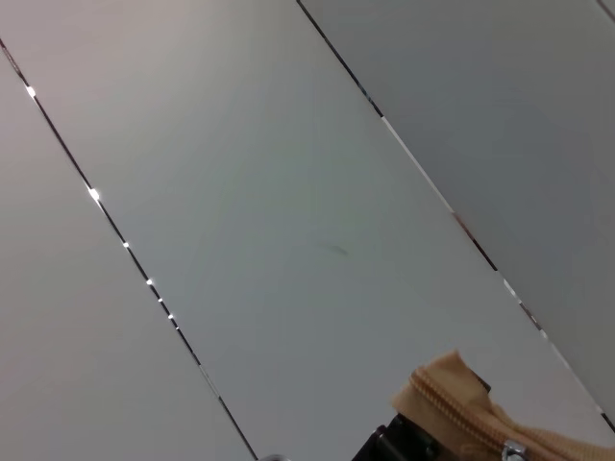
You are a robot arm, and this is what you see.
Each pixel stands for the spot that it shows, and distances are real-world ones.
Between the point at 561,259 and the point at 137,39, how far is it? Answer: It's about 0.626 metres.
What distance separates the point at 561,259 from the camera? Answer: Maybe 0.704 metres.
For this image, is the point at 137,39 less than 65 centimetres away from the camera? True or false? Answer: False
